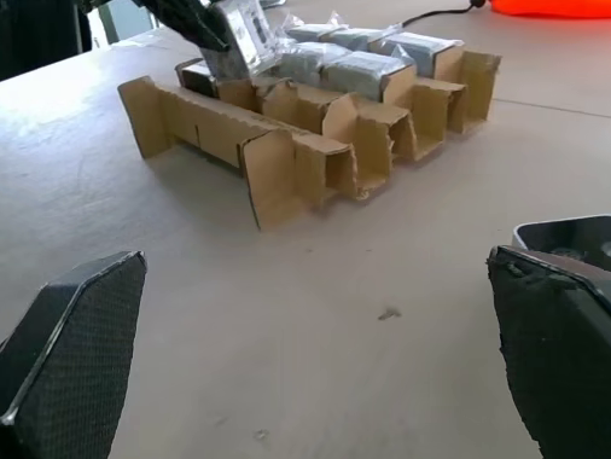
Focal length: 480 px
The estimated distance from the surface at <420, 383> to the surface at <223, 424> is 2.5 inches.
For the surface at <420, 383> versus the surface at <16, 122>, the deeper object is the surface at <16, 122>.
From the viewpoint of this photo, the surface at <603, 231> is 7.0 inches away.
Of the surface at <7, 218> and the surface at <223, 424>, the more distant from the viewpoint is the surface at <7, 218>.
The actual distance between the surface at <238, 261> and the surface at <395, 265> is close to 2.7 inches.
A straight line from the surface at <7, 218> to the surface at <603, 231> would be 11.8 inches long.
